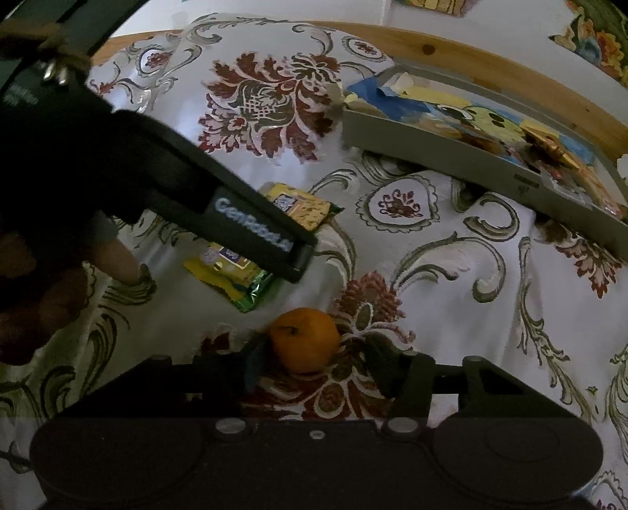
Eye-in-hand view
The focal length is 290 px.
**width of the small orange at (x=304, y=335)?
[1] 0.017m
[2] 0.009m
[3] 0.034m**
3

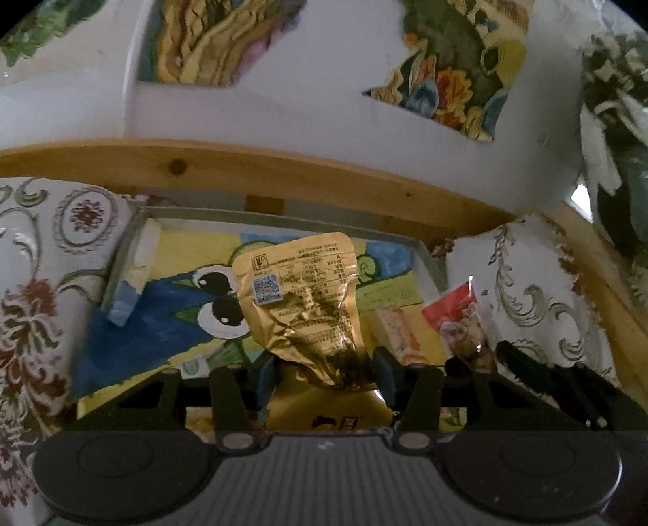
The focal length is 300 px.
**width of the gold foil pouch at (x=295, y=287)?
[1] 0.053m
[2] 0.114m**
1

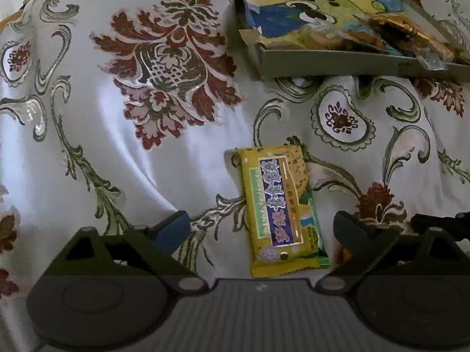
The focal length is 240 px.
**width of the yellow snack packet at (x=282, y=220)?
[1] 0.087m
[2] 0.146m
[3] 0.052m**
3

